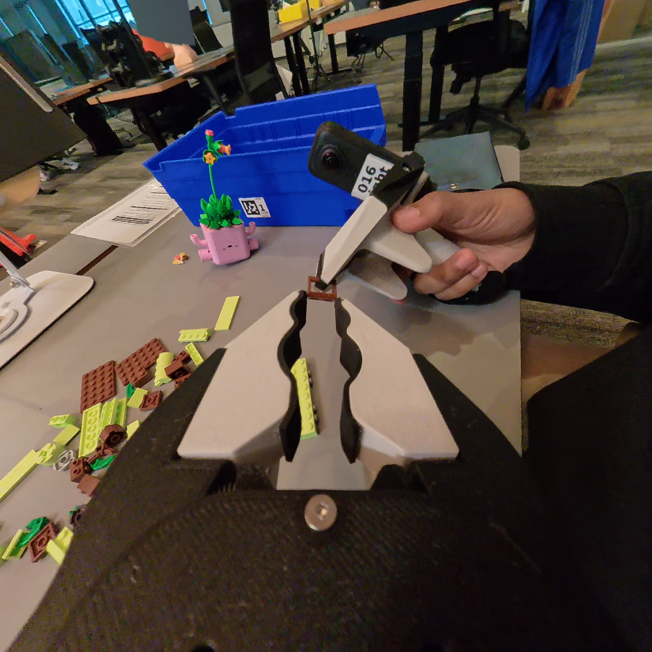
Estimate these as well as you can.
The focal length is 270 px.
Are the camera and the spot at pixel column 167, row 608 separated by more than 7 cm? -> no
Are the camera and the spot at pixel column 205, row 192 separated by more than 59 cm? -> no
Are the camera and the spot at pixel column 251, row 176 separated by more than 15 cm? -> yes
